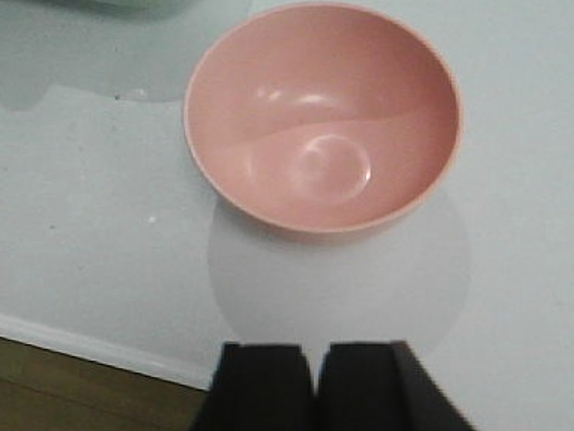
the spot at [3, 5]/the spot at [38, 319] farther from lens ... the spot at [3, 5]
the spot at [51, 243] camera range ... 38.6 centimetres
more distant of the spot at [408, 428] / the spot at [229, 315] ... the spot at [229, 315]
